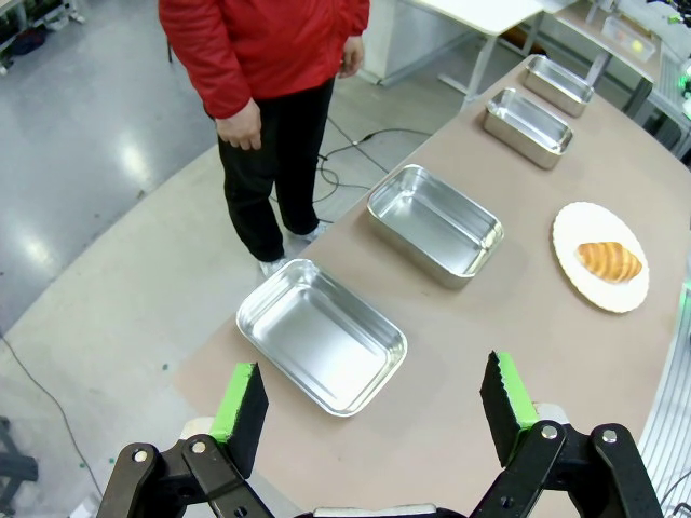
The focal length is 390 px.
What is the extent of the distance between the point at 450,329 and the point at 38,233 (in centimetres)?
202.2

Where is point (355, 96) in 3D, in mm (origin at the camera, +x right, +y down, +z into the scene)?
(54, -971, 2120)

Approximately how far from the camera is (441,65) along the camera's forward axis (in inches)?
94.09

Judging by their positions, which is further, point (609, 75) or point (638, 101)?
point (609, 75)

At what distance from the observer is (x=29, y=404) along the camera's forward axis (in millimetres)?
1175

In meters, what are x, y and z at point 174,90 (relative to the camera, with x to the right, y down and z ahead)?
(-1.064, -1.082, 2.100)

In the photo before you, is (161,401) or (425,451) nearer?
(425,451)

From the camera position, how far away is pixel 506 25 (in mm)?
1053

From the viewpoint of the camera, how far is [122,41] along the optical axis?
2412 mm

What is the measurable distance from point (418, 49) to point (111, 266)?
2.136 meters

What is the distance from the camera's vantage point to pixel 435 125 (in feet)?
6.705

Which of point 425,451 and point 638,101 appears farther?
point 638,101

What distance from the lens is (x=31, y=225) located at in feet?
5.180

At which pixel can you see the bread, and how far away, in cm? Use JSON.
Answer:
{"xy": [609, 260], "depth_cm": 55.7}

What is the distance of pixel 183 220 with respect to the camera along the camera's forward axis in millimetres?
1653

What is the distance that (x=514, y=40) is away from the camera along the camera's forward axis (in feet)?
8.964

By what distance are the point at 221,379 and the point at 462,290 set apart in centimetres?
35.2

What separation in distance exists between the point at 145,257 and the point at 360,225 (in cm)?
131.6
